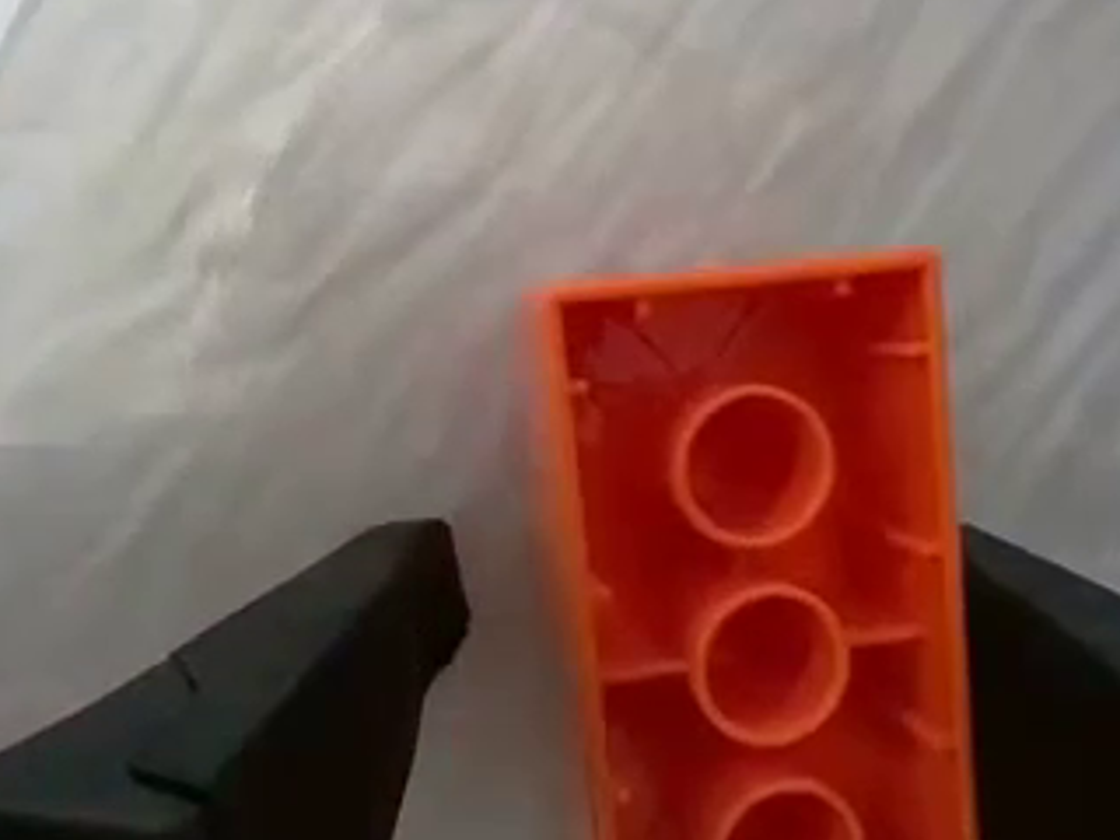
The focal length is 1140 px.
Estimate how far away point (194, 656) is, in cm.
7.8
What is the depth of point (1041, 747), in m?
0.079
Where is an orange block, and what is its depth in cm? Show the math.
Pixel: (750, 498)
Edge pixels: (570, 652), (961, 624)
Size in the image = sqrt((961 - 570)^2 + (652 - 624)^2) = 392 px
Physical size: about 2.8 cm
Depth = focal length * physical size / size in the image = 1140 * 2.8 / 392 = 8.1 cm
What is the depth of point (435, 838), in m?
0.103
